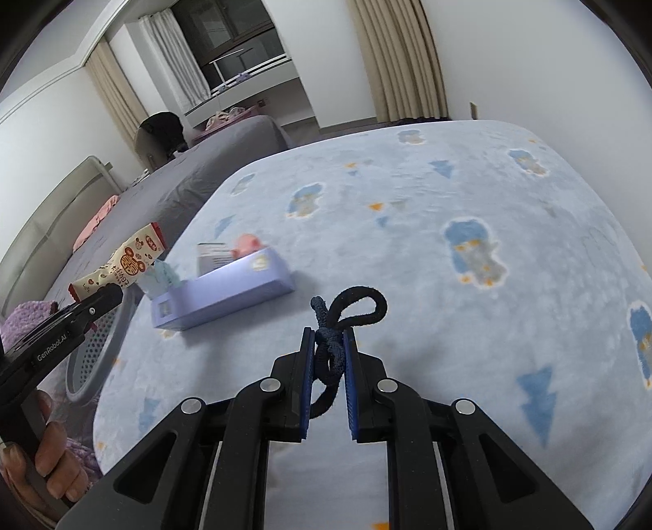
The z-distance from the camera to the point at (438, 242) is 22.0 centimetres.
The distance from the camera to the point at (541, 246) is 17.4 centimetres.
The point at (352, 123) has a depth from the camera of 185.9 centimetres.
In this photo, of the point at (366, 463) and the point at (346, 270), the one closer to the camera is the point at (366, 463).
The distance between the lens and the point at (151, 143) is 160.6 centimetres.
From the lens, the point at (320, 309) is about 12.9 centimetres away.
